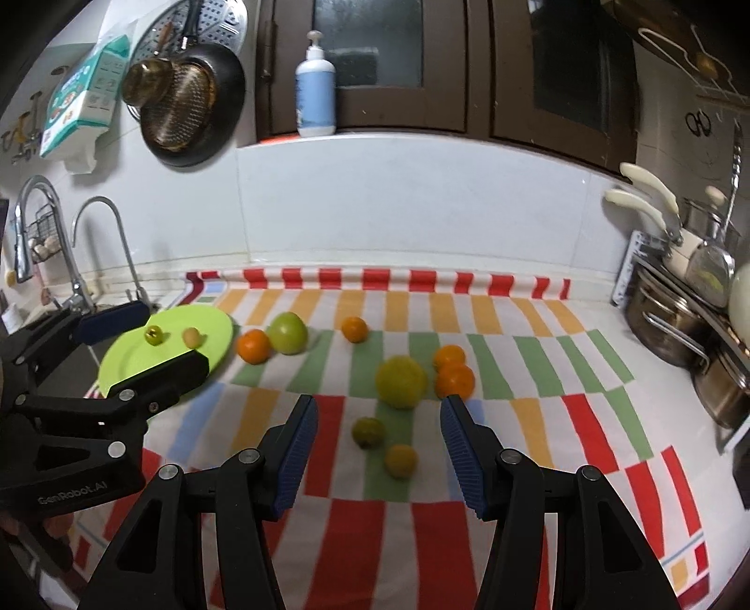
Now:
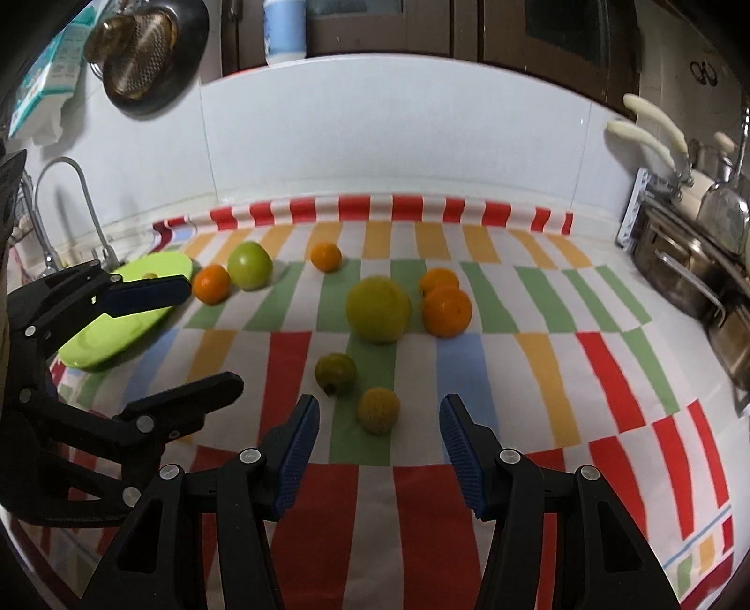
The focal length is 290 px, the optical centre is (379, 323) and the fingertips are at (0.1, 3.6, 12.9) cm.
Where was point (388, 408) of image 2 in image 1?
[408, 460]
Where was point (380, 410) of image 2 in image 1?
[402, 461]
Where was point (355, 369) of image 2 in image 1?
[382, 429]
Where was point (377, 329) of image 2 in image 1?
[399, 396]
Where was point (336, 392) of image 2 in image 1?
[368, 446]
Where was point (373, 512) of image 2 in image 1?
[395, 536]
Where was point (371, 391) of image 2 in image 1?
[395, 447]
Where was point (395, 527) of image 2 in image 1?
[412, 547]
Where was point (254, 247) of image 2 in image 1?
[292, 317]
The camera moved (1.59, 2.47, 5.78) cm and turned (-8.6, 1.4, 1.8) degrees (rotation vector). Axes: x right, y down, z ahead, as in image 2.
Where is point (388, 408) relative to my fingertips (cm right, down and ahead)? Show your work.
Match in image 1: (408, 460)
Lens distortion: too large to triangulate
Depth by eye: about 16.3 cm
Right of the camera: about 0.5 cm
Down from the camera: about 5.0 cm
From the fingertips = (right, down, depth) - fingertips = (0.5, 5.0, 16.3) - (0.1, 3.6, 12.9) = (0.4, 1.4, 3.4) cm
If I closed now, would that point be between the fingertips? no
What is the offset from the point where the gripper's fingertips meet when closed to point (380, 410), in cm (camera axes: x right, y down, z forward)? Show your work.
Match in image 1: (402, 461)
Lens distortion: too large to triangulate
Depth by eye: about 16.2 cm
Right of the camera: about 0.1 cm
Down from the camera: about 5.1 cm
From the fingertips = (right, down, depth) - fingertips = (0.1, 5.1, 16.2) - (0.1, 3.6, 12.9) = (0.0, 1.5, 3.3) cm
If I closed now, would that point be between the fingertips? no
